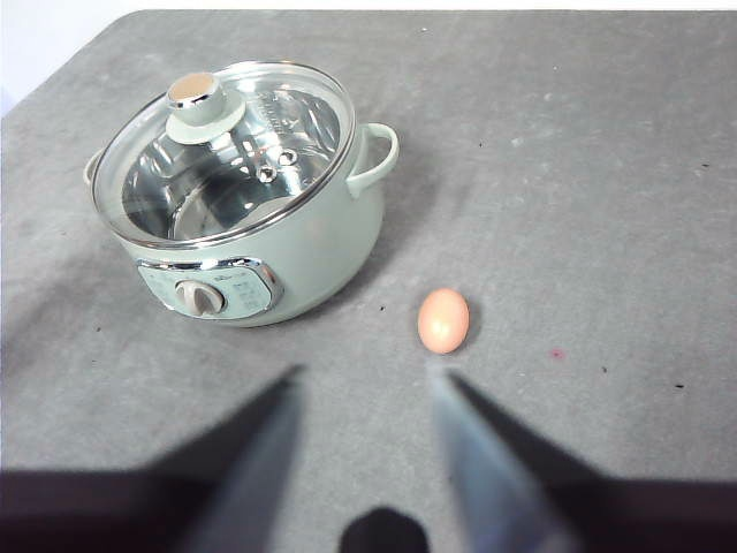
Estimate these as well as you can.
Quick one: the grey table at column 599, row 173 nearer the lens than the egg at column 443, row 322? no
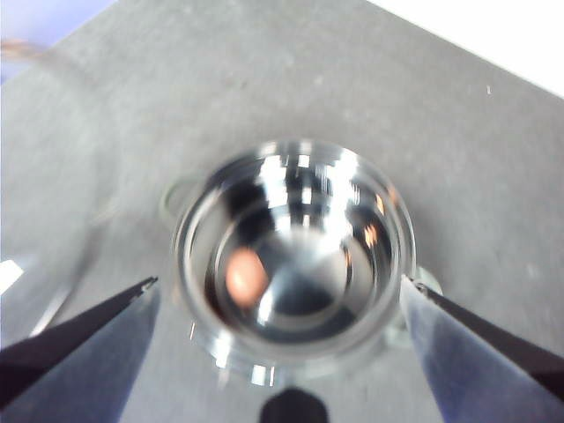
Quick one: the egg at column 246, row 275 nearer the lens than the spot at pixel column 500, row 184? yes
